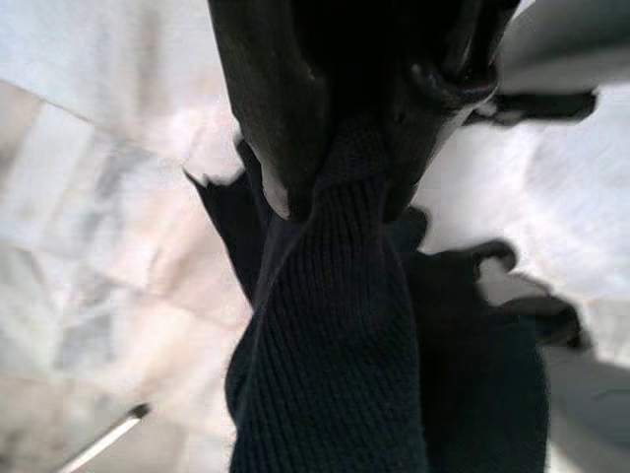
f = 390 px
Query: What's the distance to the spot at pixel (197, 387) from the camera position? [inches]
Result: 33.2 in
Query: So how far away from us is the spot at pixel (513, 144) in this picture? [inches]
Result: 25.9 in
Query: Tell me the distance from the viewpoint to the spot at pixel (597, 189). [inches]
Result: 26.1 in
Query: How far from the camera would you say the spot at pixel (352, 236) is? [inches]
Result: 2.5 in
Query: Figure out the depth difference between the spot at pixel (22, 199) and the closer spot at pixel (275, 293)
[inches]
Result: 28.6 in
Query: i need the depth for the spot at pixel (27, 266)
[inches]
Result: 32.5 in
